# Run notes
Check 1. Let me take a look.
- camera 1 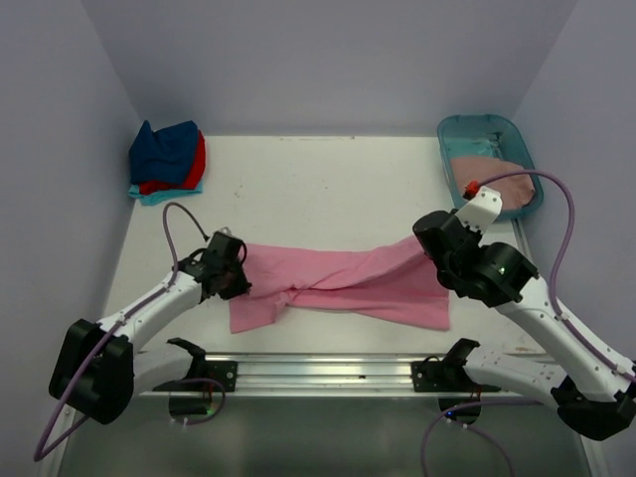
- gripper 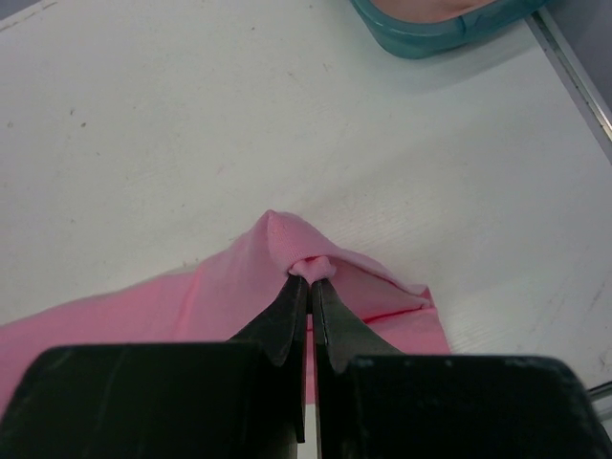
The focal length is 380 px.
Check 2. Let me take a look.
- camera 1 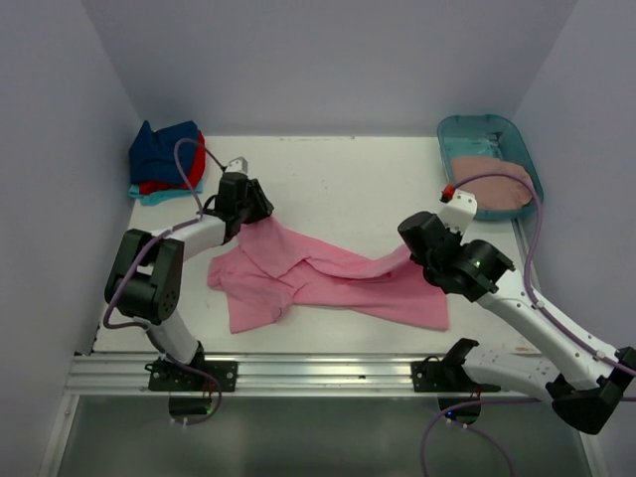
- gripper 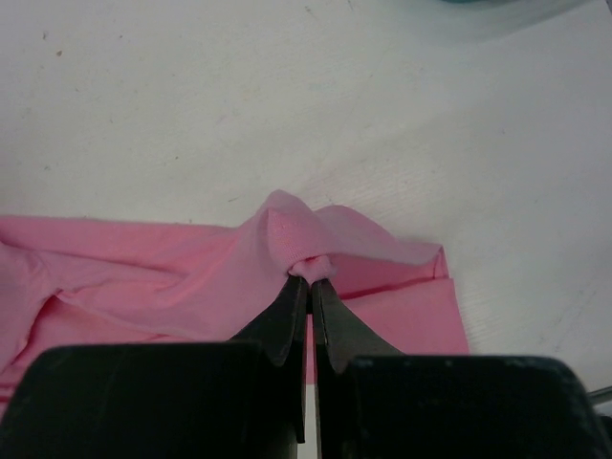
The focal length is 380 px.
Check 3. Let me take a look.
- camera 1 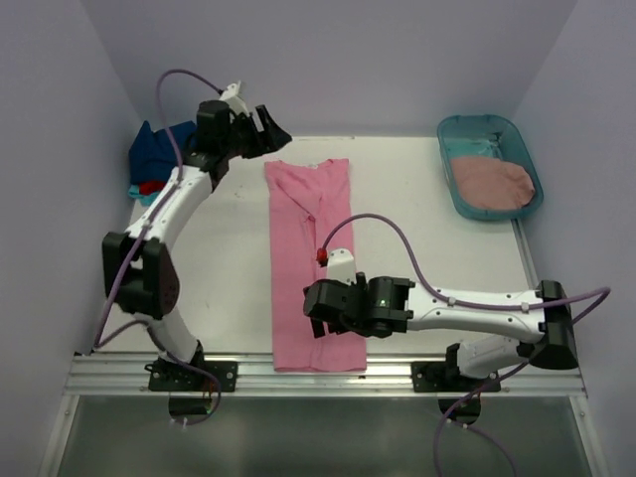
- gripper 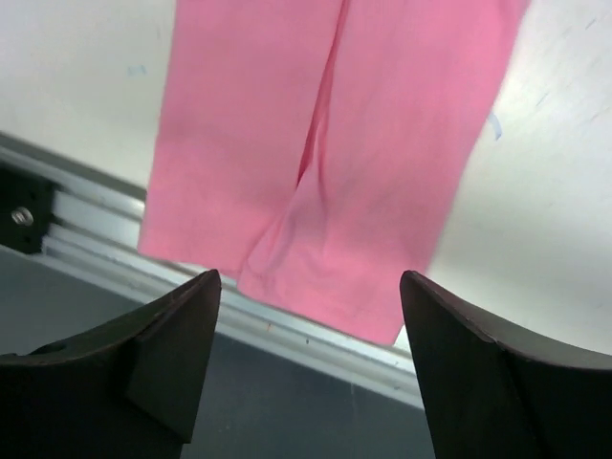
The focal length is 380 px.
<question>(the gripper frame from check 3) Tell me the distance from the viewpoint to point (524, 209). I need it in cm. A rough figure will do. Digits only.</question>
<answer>27</answer>
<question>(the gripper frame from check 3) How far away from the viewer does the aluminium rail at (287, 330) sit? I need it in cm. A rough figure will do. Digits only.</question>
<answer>32</answer>
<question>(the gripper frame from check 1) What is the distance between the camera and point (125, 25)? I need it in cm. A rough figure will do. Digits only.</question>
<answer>49</answer>
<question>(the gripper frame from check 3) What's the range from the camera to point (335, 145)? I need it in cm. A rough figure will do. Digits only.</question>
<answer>27</answer>
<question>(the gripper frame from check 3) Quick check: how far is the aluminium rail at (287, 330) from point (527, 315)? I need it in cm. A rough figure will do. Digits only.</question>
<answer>19</answer>
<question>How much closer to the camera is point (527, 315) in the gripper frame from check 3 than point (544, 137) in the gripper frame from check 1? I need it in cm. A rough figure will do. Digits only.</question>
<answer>10</answer>
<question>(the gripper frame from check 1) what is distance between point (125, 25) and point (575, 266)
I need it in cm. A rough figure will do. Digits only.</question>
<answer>61</answer>
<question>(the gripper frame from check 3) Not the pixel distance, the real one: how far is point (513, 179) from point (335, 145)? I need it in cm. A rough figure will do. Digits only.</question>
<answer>13</answer>
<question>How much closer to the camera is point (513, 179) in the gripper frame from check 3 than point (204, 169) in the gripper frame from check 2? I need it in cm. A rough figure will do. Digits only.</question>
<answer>11</answer>
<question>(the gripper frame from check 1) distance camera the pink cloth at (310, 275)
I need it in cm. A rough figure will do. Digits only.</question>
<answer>14</answer>
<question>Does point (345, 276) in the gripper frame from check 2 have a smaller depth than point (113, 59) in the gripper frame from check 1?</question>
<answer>yes</answer>
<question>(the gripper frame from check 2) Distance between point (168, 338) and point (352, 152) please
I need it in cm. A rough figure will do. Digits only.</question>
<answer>25</answer>
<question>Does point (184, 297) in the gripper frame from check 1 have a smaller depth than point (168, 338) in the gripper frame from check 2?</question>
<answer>no</answer>
